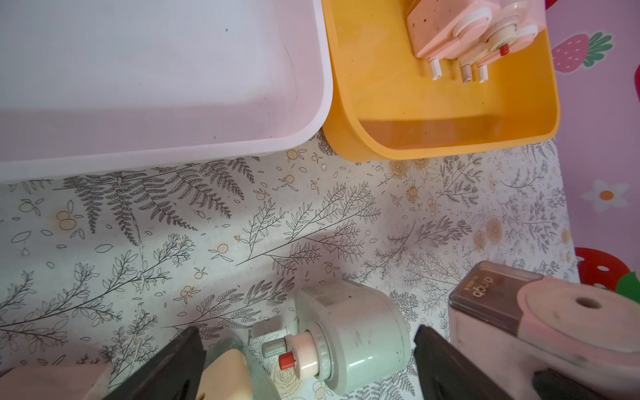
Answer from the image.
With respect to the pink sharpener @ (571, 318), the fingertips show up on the left side of the frame.
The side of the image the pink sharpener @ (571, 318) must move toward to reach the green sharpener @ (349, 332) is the left.
